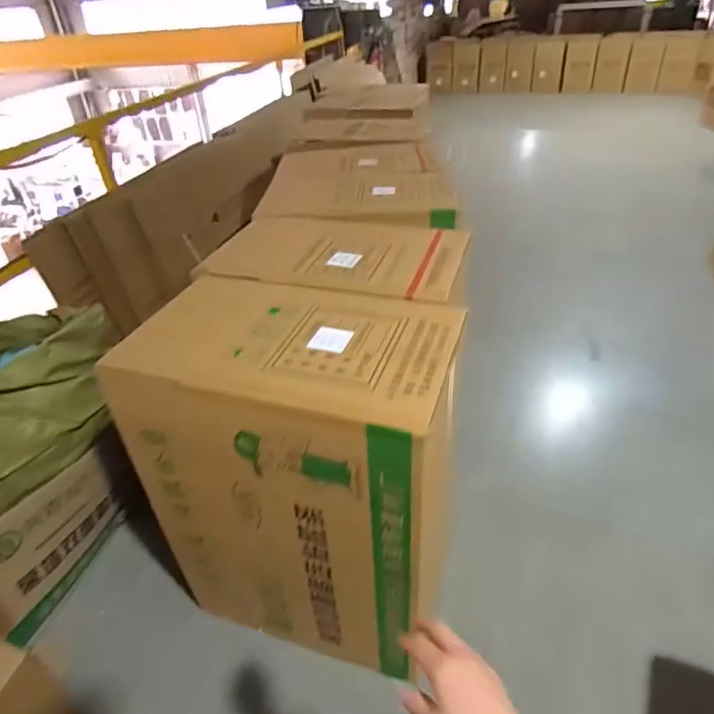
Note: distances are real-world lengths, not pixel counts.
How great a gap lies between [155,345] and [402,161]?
149.8 cm

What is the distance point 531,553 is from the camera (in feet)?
7.730

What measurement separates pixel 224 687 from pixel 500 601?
136.3cm

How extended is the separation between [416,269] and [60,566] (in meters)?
1.410

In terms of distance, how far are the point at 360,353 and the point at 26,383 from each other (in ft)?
3.004

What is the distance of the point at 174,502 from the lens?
1.273m

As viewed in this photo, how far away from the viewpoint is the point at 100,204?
83.55 inches

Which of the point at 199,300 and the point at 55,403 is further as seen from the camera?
the point at 55,403

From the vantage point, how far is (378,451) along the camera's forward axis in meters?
0.935

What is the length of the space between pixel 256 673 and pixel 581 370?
199.5 cm

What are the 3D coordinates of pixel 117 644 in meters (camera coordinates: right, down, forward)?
(-0.818, 0.981, 1.753)

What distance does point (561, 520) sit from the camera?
2.354 metres

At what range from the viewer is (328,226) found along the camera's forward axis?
5.335ft

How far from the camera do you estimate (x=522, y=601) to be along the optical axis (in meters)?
2.289

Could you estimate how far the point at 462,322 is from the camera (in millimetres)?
1141

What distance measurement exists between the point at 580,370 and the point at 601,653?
1255 millimetres

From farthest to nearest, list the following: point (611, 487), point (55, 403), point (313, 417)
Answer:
point (611, 487), point (55, 403), point (313, 417)

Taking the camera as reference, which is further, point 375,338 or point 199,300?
point 199,300

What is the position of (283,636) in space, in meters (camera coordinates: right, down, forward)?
(-0.211, 0.809, 1.486)

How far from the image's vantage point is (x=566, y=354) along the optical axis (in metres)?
2.673

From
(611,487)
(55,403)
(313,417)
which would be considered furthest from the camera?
(611,487)

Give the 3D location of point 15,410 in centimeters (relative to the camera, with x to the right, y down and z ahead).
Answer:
(-88.2, 13.7, 132.6)

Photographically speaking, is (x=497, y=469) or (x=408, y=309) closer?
(x=408, y=309)
